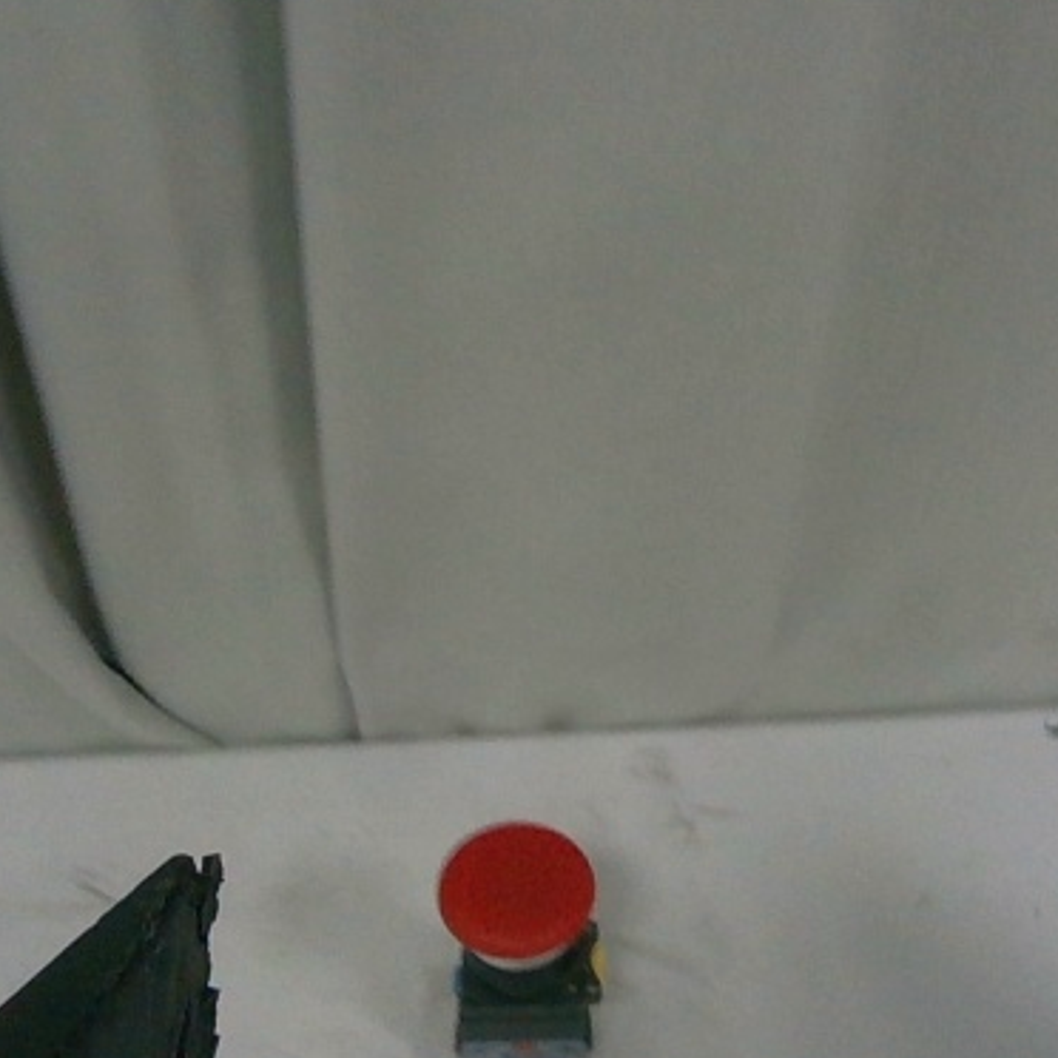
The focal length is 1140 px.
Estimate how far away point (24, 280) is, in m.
0.25
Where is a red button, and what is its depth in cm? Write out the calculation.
Location: (519, 951)
Edges: (439, 895), (595, 895)
Size in pixels = 595 - 439 = 156 px
Actual size ≈ 3.7 cm
Distance = focal length * actual size / size in pixels = 1140 * 3.7 / 156 = 27.0 cm
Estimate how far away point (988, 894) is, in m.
0.35
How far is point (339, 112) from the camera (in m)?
0.22
